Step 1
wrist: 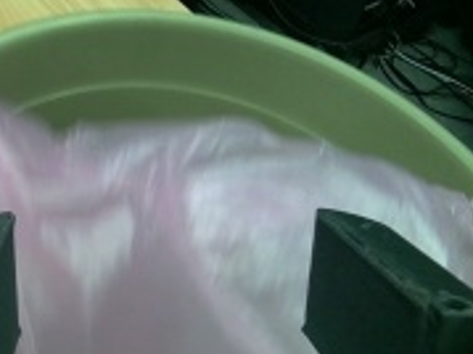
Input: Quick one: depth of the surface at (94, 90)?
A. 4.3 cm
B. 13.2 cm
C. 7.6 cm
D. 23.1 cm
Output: D
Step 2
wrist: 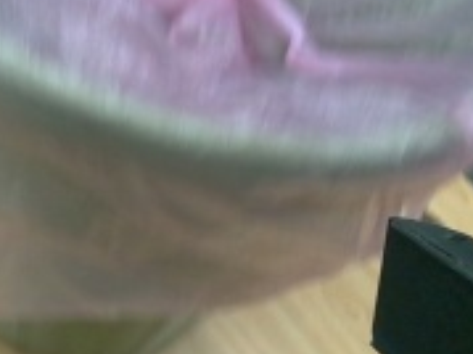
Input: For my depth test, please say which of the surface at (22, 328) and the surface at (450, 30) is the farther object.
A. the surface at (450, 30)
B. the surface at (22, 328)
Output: B
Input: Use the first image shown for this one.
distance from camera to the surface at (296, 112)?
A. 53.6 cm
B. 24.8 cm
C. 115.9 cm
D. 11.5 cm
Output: B
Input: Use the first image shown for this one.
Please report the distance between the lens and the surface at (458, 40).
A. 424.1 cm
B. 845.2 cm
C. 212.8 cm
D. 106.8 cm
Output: C
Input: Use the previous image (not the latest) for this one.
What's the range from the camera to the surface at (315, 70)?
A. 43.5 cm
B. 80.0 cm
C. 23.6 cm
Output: C
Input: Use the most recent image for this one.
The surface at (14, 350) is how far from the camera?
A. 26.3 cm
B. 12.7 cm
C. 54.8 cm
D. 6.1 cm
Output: A
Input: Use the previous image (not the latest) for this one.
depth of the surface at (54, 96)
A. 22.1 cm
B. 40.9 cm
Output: A
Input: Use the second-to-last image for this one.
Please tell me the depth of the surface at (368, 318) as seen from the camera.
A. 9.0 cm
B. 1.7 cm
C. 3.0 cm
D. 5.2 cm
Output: A
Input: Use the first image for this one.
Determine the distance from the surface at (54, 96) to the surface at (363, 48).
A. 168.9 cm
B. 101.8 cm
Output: A
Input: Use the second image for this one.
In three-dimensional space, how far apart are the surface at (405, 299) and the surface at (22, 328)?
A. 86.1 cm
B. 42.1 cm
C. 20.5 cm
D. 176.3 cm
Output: C
